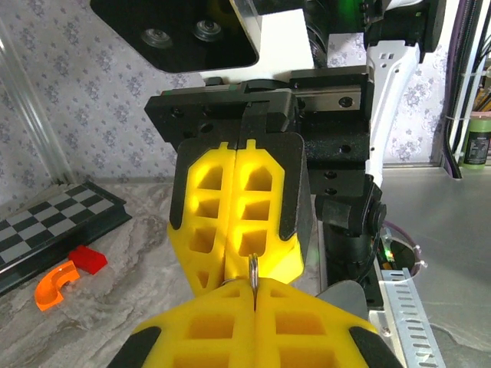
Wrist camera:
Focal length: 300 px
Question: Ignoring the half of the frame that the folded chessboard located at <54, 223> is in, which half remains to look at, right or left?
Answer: right

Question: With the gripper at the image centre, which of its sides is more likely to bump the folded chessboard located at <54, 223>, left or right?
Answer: left

